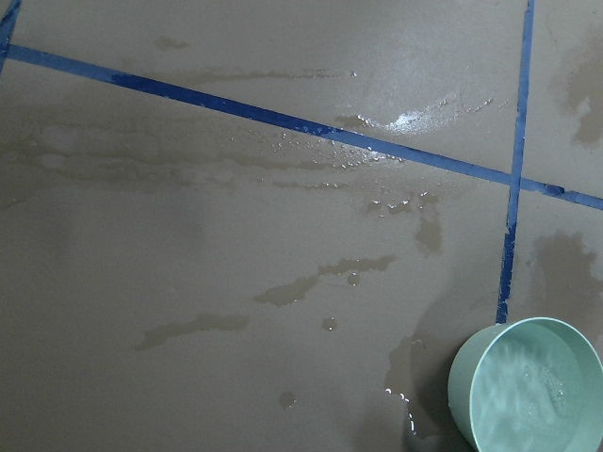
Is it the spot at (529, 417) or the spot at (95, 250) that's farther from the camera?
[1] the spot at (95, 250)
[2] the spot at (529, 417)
2
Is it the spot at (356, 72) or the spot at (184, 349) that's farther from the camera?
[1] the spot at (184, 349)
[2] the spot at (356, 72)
2
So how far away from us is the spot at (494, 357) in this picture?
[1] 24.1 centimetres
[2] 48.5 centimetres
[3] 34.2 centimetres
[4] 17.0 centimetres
3
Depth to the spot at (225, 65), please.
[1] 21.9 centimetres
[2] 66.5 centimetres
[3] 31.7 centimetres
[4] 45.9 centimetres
3
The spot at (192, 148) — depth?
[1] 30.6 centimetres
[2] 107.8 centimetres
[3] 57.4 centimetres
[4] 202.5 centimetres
1
